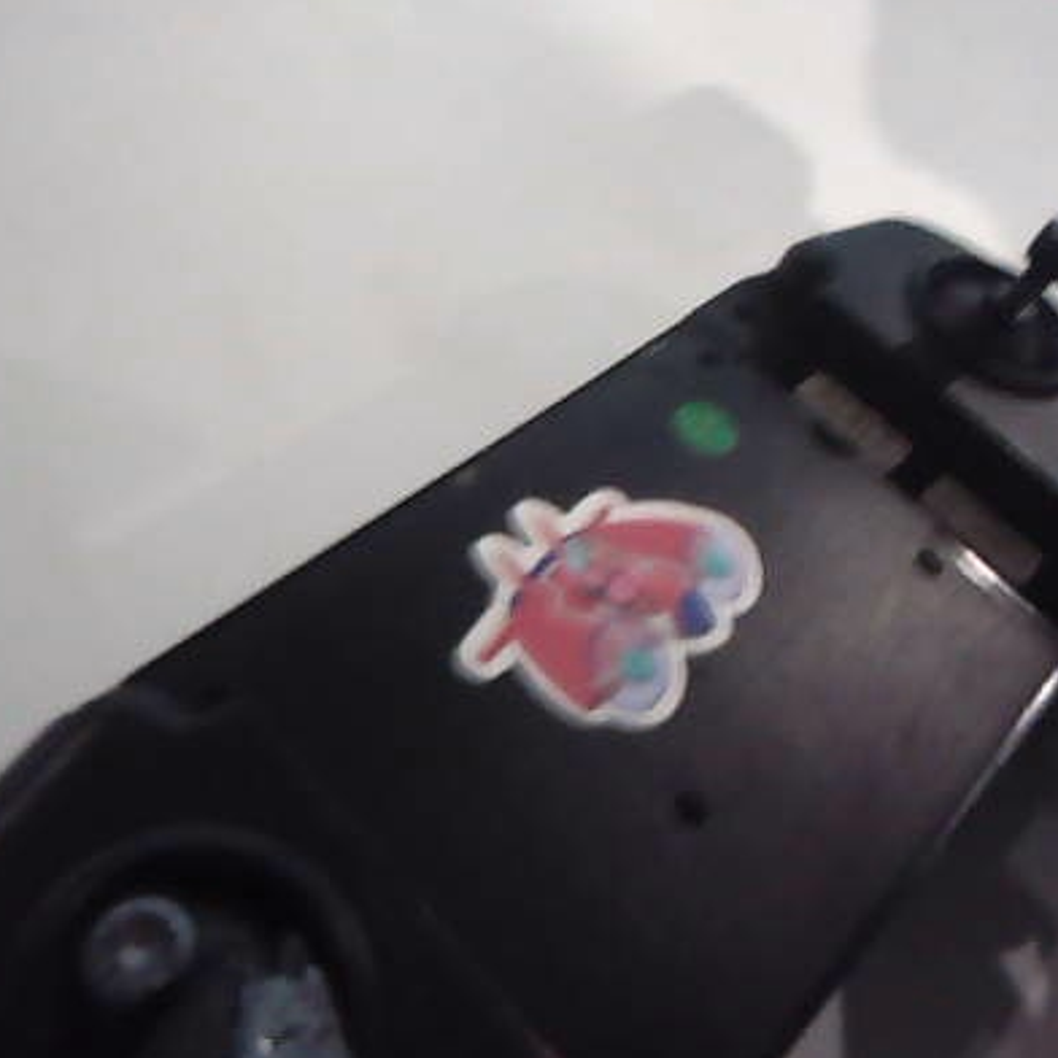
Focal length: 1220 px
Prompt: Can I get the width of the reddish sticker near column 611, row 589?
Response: 1.4 in

